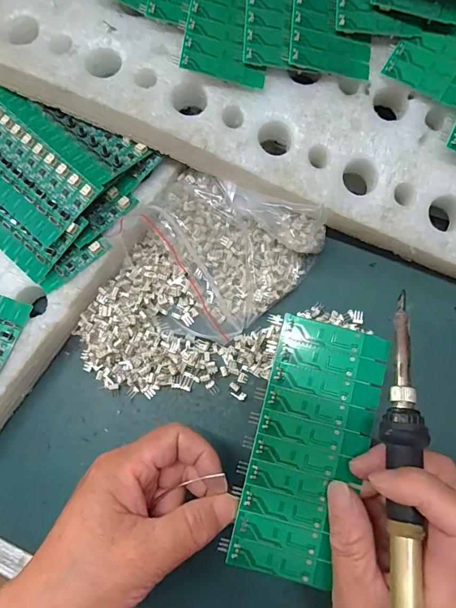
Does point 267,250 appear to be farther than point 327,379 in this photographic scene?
Yes

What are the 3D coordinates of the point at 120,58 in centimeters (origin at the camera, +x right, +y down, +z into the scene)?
(-8.1, -18.5, 29.9)

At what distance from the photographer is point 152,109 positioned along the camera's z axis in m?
0.290

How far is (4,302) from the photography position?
1.017ft

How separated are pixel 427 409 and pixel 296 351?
0.501 feet

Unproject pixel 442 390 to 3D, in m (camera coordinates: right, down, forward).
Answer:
(0.167, 0.068, 0.309)

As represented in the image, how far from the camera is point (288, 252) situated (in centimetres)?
32.8

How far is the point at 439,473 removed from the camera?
199 mm

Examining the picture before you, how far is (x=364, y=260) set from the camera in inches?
13.41

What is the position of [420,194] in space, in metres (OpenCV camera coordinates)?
(0.143, -0.081, 0.293)

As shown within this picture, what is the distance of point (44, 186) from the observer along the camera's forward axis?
0.308 metres

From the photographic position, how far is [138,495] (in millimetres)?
207

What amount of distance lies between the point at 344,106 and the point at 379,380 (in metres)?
0.204

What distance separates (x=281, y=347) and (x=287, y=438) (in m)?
0.051

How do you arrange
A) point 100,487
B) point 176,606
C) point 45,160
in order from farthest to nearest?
point 45,160 → point 176,606 → point 100,487

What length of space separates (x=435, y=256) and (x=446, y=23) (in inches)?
6.37

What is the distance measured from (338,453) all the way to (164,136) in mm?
249

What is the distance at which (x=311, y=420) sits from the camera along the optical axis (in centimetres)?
22.4

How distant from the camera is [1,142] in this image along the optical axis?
0.322 m

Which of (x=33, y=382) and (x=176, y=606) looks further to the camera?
(x=33, y=382)

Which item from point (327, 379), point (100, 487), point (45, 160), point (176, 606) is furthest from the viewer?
point (45, 160)

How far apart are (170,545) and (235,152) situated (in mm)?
251

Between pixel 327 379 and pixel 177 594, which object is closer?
pixel 327 379
